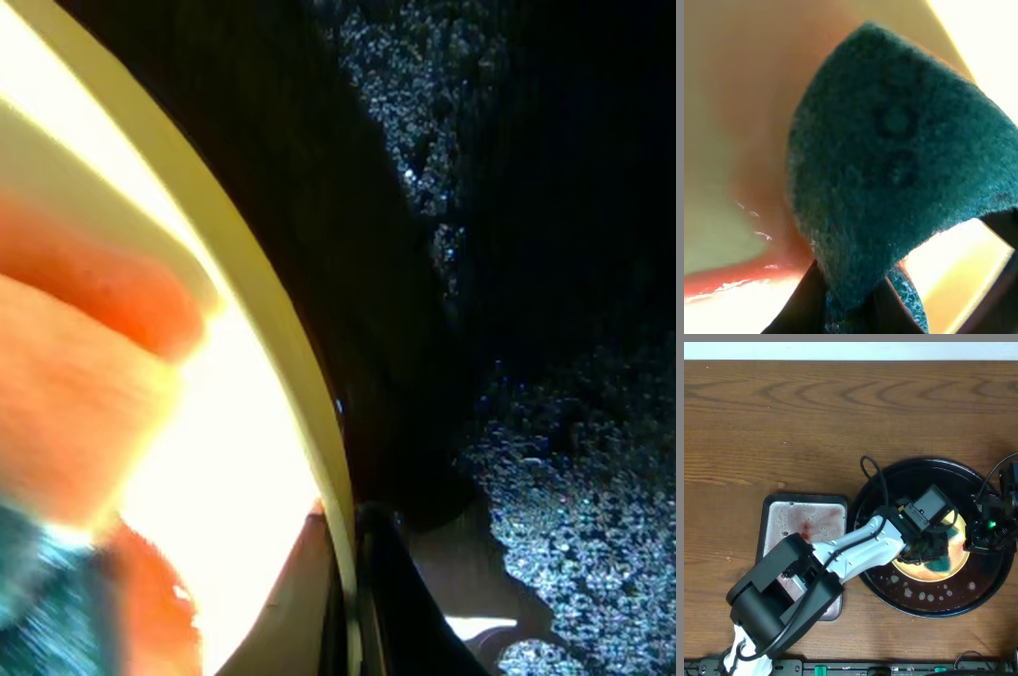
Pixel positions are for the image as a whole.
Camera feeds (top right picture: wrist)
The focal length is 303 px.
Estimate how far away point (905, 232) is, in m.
0.084
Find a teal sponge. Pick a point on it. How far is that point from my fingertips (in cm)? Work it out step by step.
Where the fingertips would meet: pixel (840, 274), depth ≈ 9.5 cm
Teal sponge: pixel (905, 158), depth ≈ 8.3 cm
Forward = object depth - fingertip depth = 8.3 - 9.5 = -1.2 cm
Right of the fingertips ≈ 1.8 cm
Down from the fingertips ≈ -3.6 cm
Total distance = sqrt(forward^2 + right^2 + down^2) = sqrt((-1.2)^2 + 1.8^2 + (-3.6)^2) = 4.2 cm
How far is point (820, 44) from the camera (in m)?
0.080
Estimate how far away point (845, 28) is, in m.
0.082
